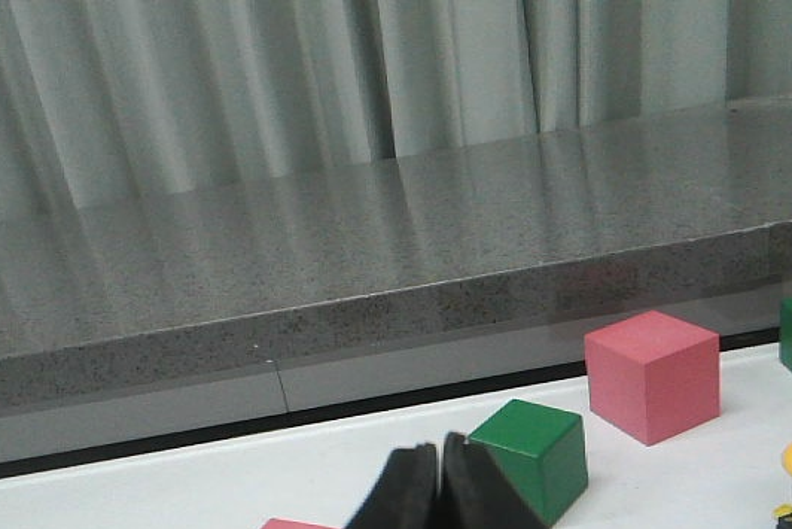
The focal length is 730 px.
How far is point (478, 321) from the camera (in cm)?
53.5
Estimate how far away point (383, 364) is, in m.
0.549
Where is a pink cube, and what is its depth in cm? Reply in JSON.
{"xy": [652, 364], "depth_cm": 44.5}
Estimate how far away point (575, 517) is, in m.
0.413
